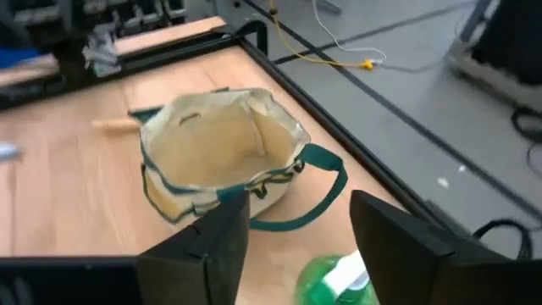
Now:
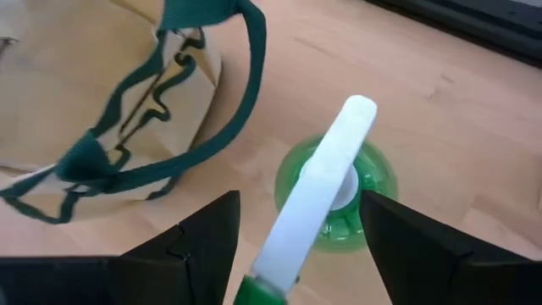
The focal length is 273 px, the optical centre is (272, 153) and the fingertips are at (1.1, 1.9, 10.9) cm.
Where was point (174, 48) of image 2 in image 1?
[290, 167]
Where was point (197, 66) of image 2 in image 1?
[289, 181]
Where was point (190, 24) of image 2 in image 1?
[311, 163]
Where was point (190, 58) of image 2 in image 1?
[292, 174]
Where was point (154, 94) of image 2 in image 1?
[266, 182]
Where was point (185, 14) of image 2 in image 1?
[313, 157]
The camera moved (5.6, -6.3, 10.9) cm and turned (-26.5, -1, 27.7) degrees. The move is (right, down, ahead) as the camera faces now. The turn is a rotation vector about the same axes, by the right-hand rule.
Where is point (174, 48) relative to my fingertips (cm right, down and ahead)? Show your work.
Match in image 1: (290, 167)
Lens distortion: small
With the camera's turn undone = (290, 167) rotated by (26.5, 1, -27.7) degrees = (269, 26)
Parallax in x = 269 - 174 = 95 px
Pixels from centre = 269 - 272 = -3 px
Depth = (focal length * move right - pixels from centre * move ahead) / parallax = (273 * 5.6 - (-3) * 10.9) / 95 = (1528.8 - (-32.7)) / 95 = 1561.5 / 95 = 16.4 cm
Right of the camera = (x - centre x) * depth / focal length = (174 - 272) * 16.4 / 273 = -5.9 cm
Down from the camera = (y - centre y) * depth / focal length = (48 - 153) * 16.4 / 273 = -6.3 cm
From the fingertips = (right, down, depth) - fingertips = (-5.9, -6.3, 16.4) - (1.1, 1.9, 10.9) = (-7.0, -8.2, 5.5) cm
Between the fingers? no
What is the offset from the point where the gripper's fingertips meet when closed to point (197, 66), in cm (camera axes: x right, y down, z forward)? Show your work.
Match in image 1: (289, 181)
Lens distortion: small
With the camera's turn undone = (289, 181) rotated by (26.5, 1, -27.7) degrees = (275, 42)
Parallax in x = 275 - 197 = 78 px
Pixels from centre = 275 - 272 = 3 px
Depth = (focal length * move right - pixels from centre * move ahead) / parallax = (273 * 5.6 - 3 * 10.9) / 78 = (1528.8 - 32.7) / 78 = 1496.1 / 78 = 19.2 cm
Right of the camera = (x - centre x) * depth / focal length = (197 - 272) * 19.2 / 273 = -5.3 cm
Down from the camera = (y - centre y) * depth / focal length = (66 - 153) * 19.2 / 273 = -6.1 cm
From the fingertips = (right, down, depth) - fingertips = (-5.3, -6.1, 19.2) - (1.1, 1.9, 10.9) = (-6.4, -8.0, 8.3) cm
Between the fingers? no
